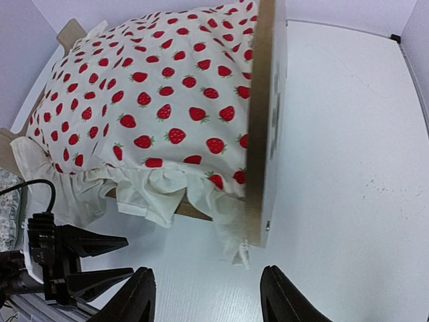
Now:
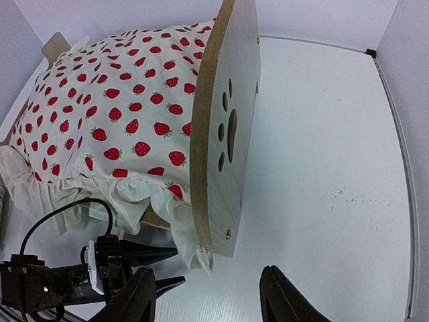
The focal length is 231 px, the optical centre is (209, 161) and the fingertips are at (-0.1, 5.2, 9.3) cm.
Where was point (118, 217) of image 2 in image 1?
[150, 210]
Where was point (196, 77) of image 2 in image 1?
[229, 59]
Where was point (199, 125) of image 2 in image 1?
[257, 109]
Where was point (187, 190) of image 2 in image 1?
[229, 180]
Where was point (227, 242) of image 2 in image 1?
[265, 234]
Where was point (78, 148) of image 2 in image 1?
[104, 136]
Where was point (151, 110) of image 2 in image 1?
[183, 94]
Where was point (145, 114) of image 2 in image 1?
[177, 98]
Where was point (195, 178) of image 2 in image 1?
[252, 168]
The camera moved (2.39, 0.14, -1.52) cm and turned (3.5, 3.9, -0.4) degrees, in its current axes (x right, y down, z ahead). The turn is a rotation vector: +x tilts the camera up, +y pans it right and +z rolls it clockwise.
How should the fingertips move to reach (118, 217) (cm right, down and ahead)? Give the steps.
Same point in image 1: (150, 210)
Lens distortion: too large to triangulate
Depth by eye ≈ 26.2 cm
Right of the camera ≈ -11.2 cm
Down from the camera ≈ 6.9 cm
From the fingertips = (right, down, depth) − fingertips = (-11.2, 6.9, 26.2) − (-0.1, 5.2, 9.3) = (-11.1, 1.7, 16.9) cm
If I closed now, would that point be between the fingertips? no
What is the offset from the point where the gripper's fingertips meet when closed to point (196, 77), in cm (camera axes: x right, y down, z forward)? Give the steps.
Same point in image 1: (229, 59)
Lens distortion: too large to triangulate
Depth by eye ≈ 28.0 cm
Right of the camera ≈ -1.7 cm
Down from the camera ≈ -10.7 cm
From the fingertips = (right, down, depth) − fingertips = (-1.7, -10.7, 28.0) − (-0.1, 5.2, 9.3) = (-1.6, -15.9, 18.7) cm
If I closed now, would that point be between the fingertips? no
